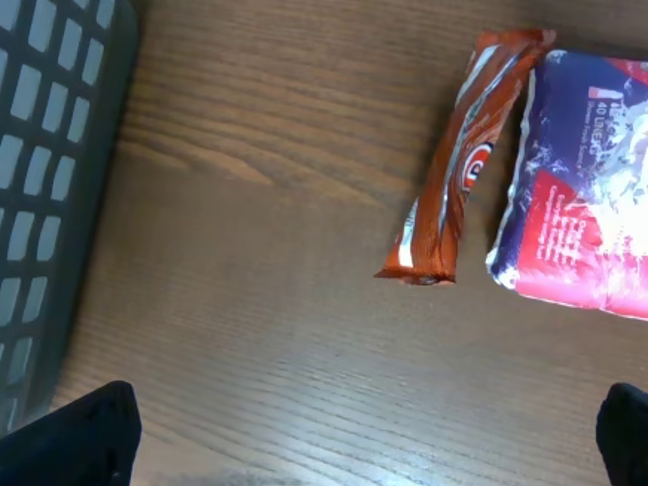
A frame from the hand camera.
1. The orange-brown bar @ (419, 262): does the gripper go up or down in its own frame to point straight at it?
down
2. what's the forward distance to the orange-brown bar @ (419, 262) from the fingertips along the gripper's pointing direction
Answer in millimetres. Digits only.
165
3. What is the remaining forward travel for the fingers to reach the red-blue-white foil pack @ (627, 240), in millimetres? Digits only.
145
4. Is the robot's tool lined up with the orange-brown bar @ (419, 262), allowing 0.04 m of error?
No
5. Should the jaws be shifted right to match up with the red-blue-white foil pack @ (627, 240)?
Yes
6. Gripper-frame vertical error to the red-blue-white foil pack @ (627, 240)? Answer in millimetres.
33 down
